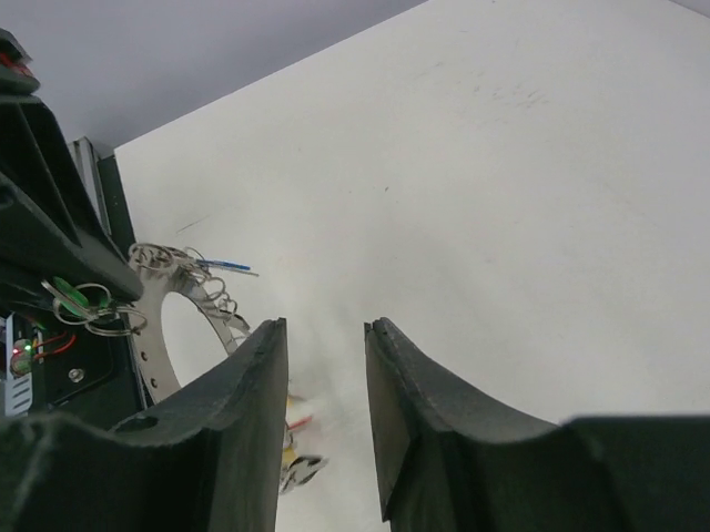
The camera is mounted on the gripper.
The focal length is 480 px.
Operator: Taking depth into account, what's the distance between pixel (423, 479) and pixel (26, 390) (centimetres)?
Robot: 51.9 cm
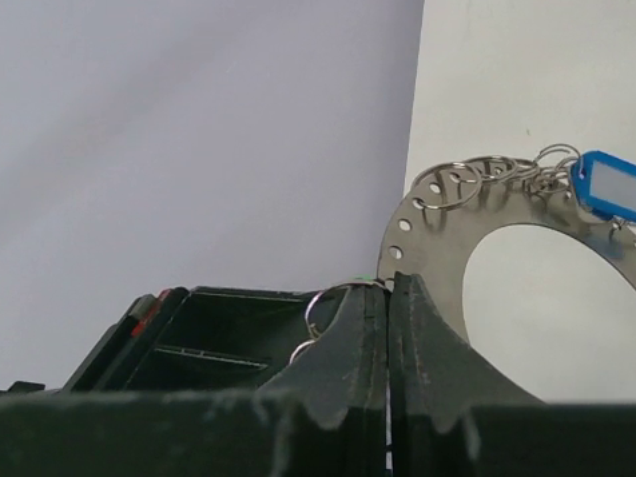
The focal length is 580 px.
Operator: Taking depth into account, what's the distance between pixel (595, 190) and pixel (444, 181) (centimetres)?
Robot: 6.6 cm
